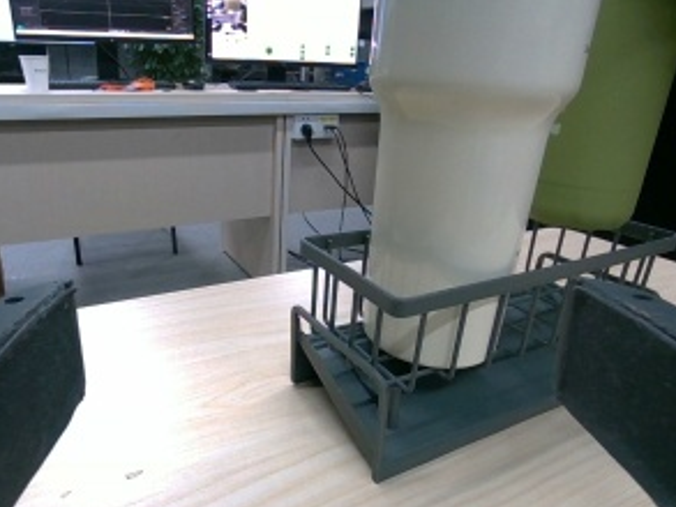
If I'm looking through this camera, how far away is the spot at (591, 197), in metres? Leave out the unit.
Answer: 0.317
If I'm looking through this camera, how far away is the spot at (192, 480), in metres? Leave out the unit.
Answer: 0.245
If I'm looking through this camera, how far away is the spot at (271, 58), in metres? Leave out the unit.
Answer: 1.931
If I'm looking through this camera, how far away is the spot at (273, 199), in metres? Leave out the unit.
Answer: 1.741
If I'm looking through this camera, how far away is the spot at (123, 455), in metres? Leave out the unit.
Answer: 0.256
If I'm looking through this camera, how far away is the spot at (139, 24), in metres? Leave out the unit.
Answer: 1.697
